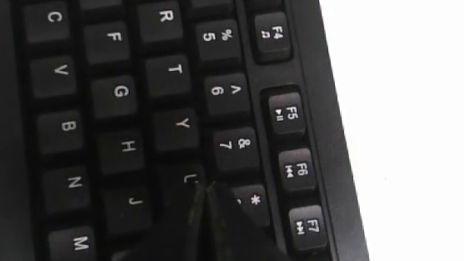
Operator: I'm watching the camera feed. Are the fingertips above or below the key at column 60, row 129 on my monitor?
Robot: Below
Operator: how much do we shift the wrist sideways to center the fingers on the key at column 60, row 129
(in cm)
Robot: 4.6 cm left
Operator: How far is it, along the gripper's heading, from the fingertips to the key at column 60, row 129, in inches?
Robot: Approximately 0.9 in
